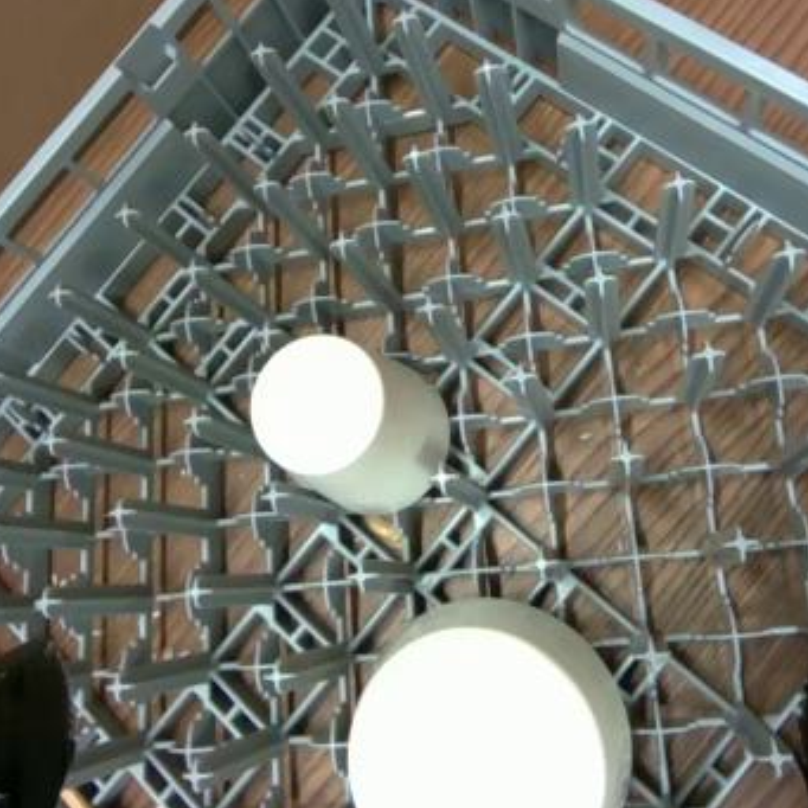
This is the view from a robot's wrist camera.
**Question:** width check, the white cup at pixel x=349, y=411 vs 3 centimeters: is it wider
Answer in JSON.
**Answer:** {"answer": true}

